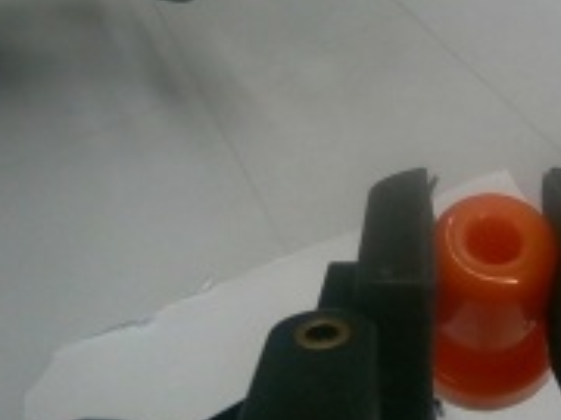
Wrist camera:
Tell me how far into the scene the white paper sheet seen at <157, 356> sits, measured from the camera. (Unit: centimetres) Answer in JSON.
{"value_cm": 19.3}
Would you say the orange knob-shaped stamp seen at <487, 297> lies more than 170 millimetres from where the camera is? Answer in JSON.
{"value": false}
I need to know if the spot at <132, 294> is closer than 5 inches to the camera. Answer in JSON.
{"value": false}
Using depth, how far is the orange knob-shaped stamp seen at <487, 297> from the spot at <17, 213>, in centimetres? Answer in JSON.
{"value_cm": 20.2}
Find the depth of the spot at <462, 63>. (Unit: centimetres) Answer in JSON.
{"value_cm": 24.9}
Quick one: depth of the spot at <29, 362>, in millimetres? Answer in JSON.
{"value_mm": 205}
